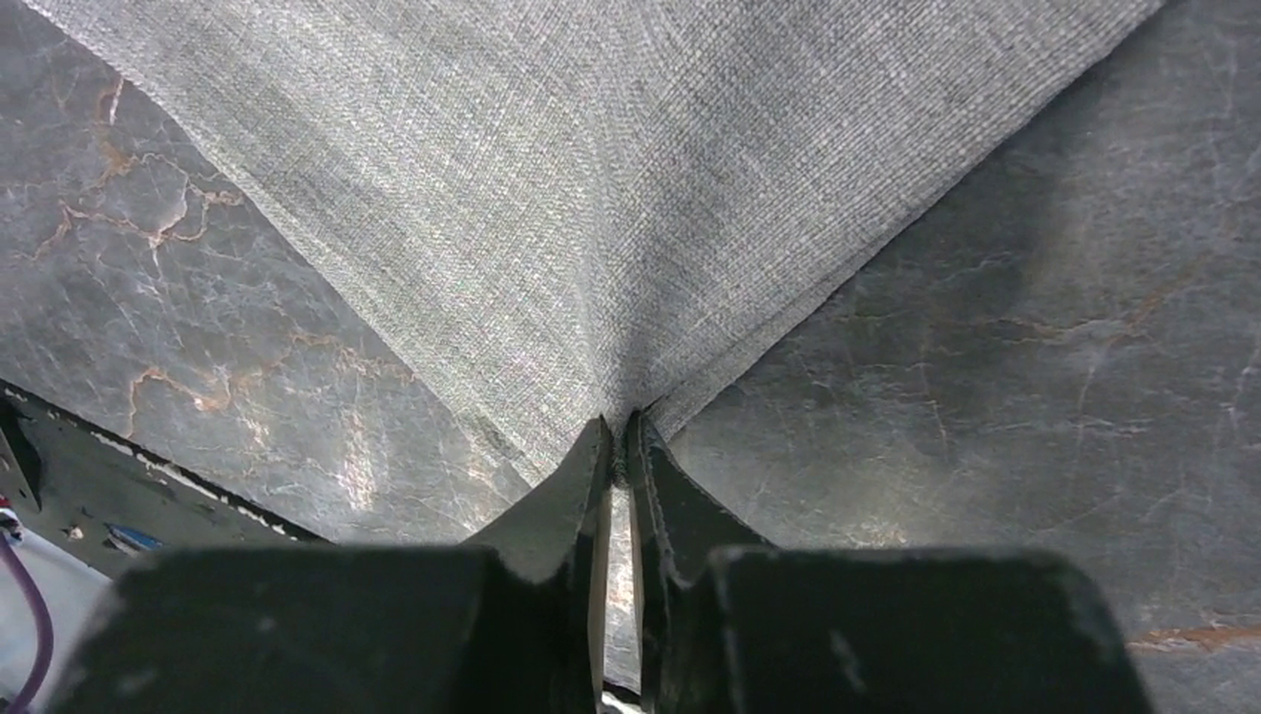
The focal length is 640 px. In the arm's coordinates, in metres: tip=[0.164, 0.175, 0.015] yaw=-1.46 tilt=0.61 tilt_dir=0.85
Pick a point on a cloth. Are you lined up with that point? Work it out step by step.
Cloth: pixel (585, 185)
Going straight down, the gripper lands at: (638, 411)
Error right in the image ≈ -0.009 m
Error up in the image ≈ 0.055 m
Image right, in the arm's axes = (cos(yaw), sin(yaw)) = (cos(-1.46), sin(-1.46)) = (0.111, -0.994)
Image up, in the arm's axes = (-sin(yaw), cos(yaw)) = (0.994, 0.111)
Move = error right * image right + error up * image up = -0.009 * (0.111, -0.994) + 0.055 * (0.994, 0.111) = (0.054, 0.015) m
Goal = tip + move = (0.164, 0.175) + (0.054, 0.015) = (0.218, 0.190) m
Length of the move = sqrt(0.054^2 + 0.015^2) = 0.056 m
Lined up (within 0.02 m)? 0.056 >= 0.02, so no
